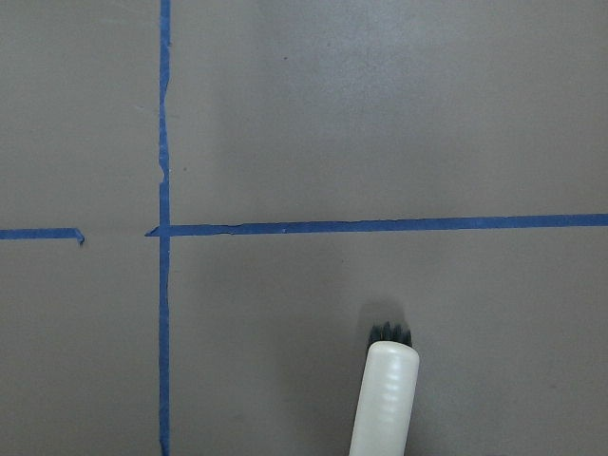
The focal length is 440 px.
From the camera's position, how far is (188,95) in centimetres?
41.4

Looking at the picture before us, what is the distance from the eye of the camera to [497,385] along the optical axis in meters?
0.373

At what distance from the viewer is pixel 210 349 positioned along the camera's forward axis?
1.323 ft

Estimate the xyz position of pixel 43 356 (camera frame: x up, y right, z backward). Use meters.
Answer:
(-0.126, -0.252, -0.422)

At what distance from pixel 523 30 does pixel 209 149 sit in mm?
297

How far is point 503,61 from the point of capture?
0.381 meters

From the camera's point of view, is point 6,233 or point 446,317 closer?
point 446,317

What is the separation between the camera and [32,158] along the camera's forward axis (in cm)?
43.0

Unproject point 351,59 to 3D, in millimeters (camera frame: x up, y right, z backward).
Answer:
(151, 42, -397)

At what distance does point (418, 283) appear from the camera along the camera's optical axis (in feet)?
1.258

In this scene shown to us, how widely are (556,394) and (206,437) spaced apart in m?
0.307

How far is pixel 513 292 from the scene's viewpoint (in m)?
0.374

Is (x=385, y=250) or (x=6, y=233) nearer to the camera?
(x=385, y=250)

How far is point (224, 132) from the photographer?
0.408 meters

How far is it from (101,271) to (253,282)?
148 mm

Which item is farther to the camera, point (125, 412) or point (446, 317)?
point (125, 412)

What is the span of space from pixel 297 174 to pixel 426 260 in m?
0.137

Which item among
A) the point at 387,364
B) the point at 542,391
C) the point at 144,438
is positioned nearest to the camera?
the point at 387,364

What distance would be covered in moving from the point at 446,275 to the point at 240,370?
0.203m

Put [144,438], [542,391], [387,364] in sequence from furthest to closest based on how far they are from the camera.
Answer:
[144,438] → [542,391] → [387,364]

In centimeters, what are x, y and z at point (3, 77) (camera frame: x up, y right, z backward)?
(14.9, -30.2, -43.7)

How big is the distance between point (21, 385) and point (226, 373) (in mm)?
205

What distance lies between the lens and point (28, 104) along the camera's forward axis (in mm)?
433
